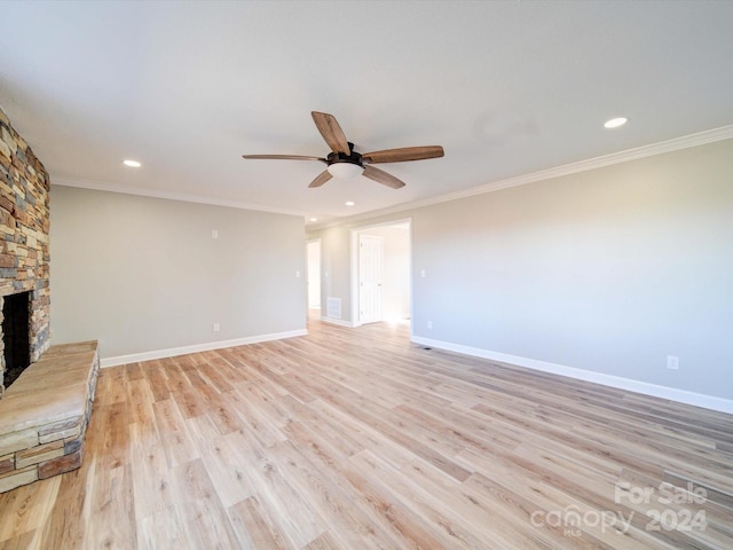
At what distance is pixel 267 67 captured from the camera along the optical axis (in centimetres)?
168

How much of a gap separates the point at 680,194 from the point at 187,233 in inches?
242

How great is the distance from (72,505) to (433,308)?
14.3ft

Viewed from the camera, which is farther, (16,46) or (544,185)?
(544,185)

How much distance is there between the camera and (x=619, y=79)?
1809mm

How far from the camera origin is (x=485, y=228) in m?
4.19

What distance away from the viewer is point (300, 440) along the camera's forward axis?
7.20ft

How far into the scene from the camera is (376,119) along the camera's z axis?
2252 millimetres

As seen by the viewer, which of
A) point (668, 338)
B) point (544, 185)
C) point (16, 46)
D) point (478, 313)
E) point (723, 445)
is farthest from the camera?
point (478, 313)

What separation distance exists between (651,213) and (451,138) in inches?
88.8

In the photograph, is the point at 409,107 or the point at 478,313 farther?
the point at 478,313

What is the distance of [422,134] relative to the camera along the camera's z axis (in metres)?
2.52

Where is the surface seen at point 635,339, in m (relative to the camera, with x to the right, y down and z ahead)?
(2.85, 0.69, 3.02)

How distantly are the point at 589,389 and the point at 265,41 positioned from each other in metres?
4.18

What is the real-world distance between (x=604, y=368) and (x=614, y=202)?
1850 mm

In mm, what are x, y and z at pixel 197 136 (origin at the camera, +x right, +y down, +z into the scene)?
(-1500, -1225, 2529)

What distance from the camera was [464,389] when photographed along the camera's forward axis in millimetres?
3137

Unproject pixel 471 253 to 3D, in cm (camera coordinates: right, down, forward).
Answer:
(160, -32, 436)

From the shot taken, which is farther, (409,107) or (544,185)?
(544,185)

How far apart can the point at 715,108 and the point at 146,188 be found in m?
6.13

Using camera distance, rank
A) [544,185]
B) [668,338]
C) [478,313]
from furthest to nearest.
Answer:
1. [478,313]
2. [544,185]
3. [668,338]

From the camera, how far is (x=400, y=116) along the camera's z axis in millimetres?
2213

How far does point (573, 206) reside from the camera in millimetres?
3387
